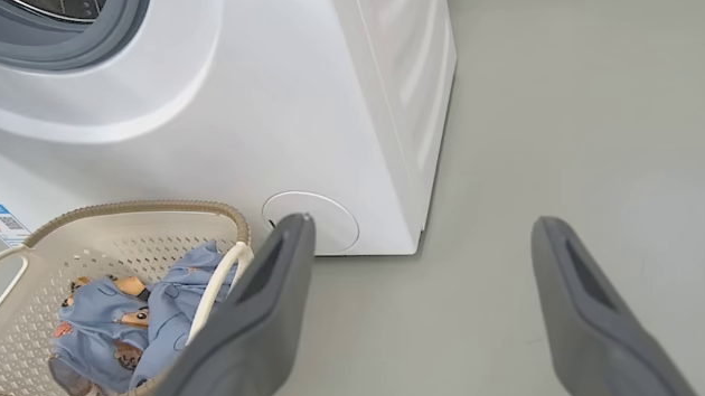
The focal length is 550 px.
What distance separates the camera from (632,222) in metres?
0.574

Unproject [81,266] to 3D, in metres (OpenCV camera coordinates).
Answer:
(-0.308, 0.077, 0.671)

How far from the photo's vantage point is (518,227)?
61.6cm

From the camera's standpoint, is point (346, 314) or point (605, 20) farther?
point (605, 20)

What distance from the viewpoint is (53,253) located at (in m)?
0.650

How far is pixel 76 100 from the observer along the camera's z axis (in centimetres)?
56.9

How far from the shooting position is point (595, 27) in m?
0.851

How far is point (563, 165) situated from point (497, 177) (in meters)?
0.081

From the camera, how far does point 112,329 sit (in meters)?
0.565

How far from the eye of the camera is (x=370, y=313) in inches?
23.57

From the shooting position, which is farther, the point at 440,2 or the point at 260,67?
the point at 440,2

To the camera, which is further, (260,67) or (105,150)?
(105,150)

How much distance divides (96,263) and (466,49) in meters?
0.624

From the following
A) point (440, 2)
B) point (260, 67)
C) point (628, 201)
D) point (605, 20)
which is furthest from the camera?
point (605, 20)

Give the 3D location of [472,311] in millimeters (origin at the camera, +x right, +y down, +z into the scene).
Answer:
(120, 113, 562)

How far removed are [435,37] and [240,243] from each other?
0.382 m

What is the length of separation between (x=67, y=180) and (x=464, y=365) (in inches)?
18.44

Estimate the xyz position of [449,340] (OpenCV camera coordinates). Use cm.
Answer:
(9.3, 13.7, 54.7)

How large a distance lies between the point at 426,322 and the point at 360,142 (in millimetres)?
200

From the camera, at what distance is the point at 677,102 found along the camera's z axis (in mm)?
677

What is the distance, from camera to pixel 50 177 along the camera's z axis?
2.125 feet

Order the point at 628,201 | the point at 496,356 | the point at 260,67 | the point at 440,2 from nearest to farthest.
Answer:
the point at 260,67 → the point at 496,356 → the point at 628,201 → the point at 440,2

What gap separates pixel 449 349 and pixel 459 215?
171mm
